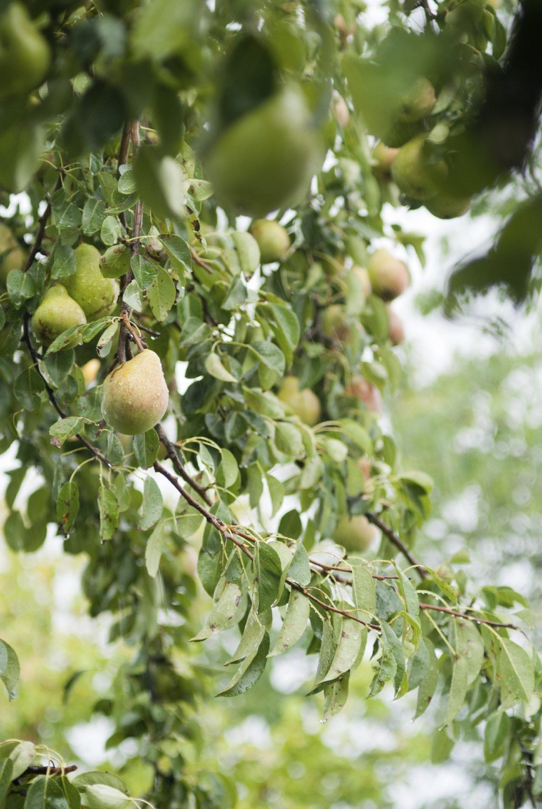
From this vantage point, how far off is the pear cluster at pixel (417, 156)?

110.1 centimetres.

From this vantage point, how far off is the green leaf at pixel (427, 681)?

119.2 centimetres.

From this vantage point, how far off is the ripening pear at pixel (266, 155)?

74.0 centimetres.

From this vantage point, how far off is point (230, 329)?

137.0 centimetres.

From this vantage point, how far off is point (130, 543)?

157.9 centimetres.

